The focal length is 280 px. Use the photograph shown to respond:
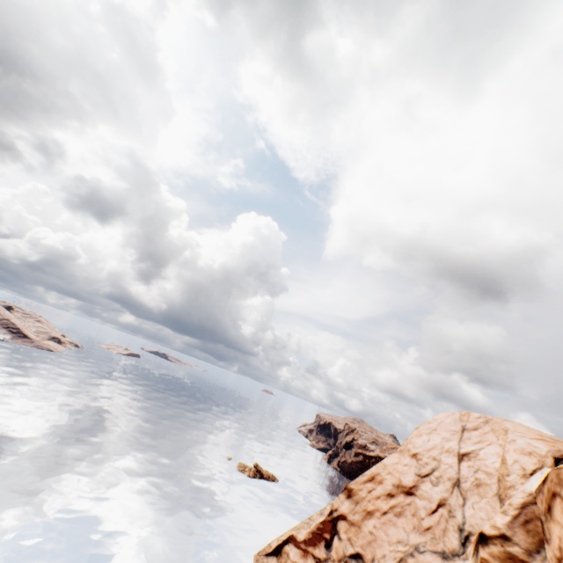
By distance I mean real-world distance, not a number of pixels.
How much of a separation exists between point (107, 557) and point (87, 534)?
404 cm

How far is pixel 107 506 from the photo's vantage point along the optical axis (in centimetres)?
3725

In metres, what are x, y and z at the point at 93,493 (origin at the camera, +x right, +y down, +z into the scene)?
(-25.90, 29.17, 38.81)

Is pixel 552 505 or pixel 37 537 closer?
pixel 552 505

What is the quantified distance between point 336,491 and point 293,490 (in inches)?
695

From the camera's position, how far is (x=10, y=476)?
119ft

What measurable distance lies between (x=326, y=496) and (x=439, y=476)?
44.2 metres

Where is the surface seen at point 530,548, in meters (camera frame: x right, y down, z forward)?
(12.10, 12.95, 13.66)

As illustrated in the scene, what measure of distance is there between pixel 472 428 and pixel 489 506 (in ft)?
40.0

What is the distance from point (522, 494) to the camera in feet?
53.0

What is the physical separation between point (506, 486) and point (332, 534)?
25.1 meters

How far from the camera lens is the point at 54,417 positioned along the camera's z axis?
2269 inches

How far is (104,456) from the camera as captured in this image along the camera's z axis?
163 ft

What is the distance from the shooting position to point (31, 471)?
38.6 metres

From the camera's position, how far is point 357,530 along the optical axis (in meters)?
38.6

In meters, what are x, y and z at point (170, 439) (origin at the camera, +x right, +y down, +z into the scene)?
(-27.23, 38.63, 68.88)

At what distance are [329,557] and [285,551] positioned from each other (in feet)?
20.8

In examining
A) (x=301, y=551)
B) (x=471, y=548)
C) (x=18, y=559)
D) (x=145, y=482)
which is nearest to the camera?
(x=471, y=548)

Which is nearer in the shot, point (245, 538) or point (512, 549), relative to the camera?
point (512, 549)

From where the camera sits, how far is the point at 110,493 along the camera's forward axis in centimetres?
4012

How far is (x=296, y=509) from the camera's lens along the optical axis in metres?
56.2

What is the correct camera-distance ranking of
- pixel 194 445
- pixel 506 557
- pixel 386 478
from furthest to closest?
pixel 194 445, pixel 386 478, pixel 506 557

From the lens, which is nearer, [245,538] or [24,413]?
[245,538]
